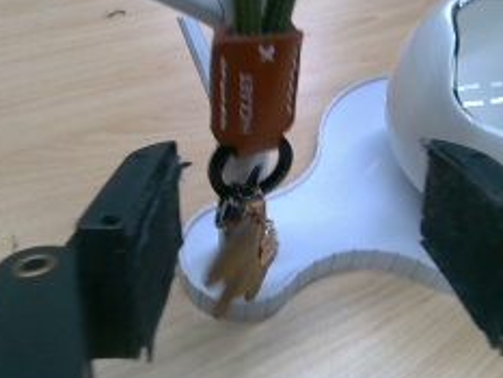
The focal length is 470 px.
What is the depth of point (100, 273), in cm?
7.1
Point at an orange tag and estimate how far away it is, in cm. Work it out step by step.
Location: (253, 59)
Edge pixels: (210, 92), (294, 92)
Apparent span = 294 - 210 = 84 px
Real span ~ 2.4 cm
Distance = focal length * real span / apparent span = 470 * 2.4 / 84 = 13.4 cm
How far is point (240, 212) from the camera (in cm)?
15.3
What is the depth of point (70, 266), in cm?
6.6
